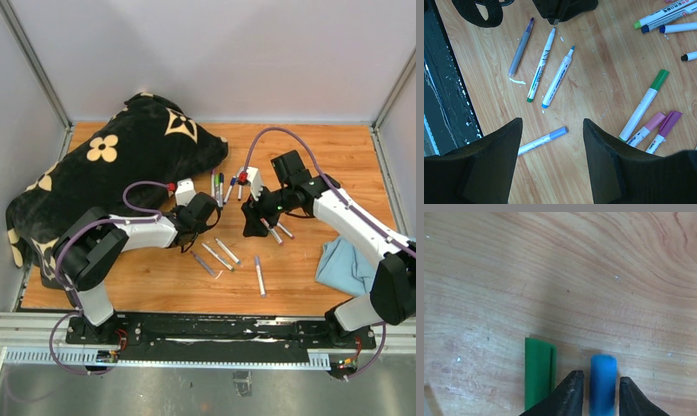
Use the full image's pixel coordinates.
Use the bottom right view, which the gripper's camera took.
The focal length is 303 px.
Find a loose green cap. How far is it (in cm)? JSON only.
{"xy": [538, 372], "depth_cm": 13.9}
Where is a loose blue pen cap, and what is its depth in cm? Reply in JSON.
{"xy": [602, 386], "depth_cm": 14.2}
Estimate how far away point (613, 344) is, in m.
0.154
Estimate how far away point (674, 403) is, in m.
0.164
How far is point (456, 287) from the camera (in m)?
0.138
